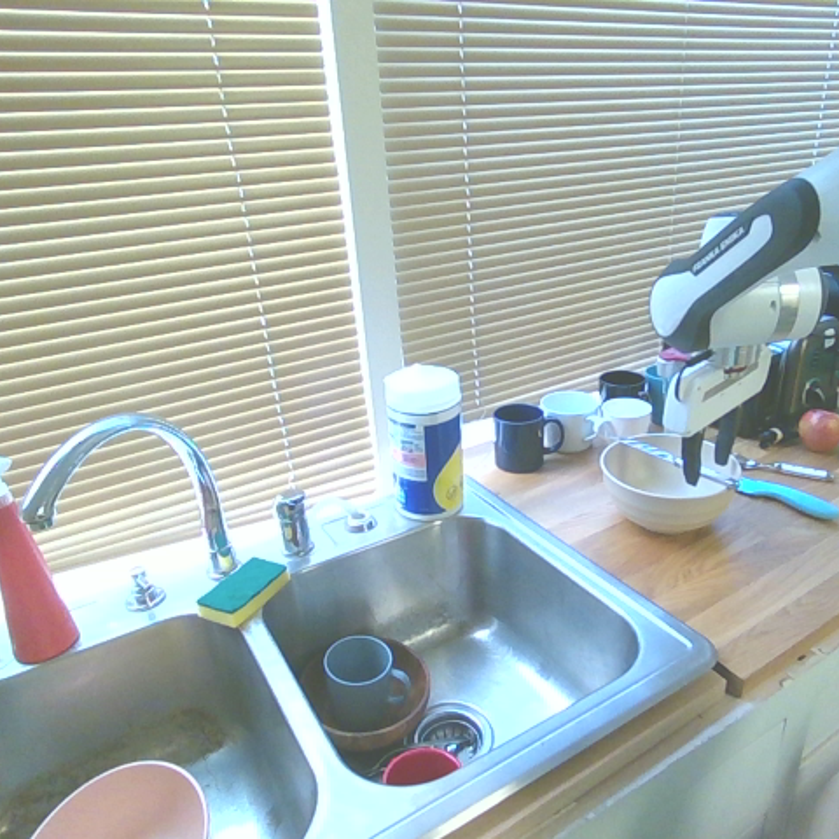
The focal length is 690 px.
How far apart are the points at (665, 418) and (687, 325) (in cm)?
17.6
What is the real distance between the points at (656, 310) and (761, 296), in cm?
10.2
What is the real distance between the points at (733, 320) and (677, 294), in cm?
6.4
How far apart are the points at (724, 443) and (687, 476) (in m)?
0.08
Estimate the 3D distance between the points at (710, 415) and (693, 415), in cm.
4.5
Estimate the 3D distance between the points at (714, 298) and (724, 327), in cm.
6.6
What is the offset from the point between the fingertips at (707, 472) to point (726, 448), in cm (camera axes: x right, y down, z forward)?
2.9, -3.3, 0.6
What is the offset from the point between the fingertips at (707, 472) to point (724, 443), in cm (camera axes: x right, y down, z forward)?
2.6, -4.1, 0.5
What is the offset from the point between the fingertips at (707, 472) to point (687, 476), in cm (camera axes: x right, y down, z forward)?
-3.7, 0.2, -3.1
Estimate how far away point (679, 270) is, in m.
0.70
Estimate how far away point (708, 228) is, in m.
0.79
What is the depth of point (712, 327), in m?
0.70
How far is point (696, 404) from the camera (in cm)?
82.8
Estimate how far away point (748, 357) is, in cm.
82.8
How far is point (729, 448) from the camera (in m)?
0.95
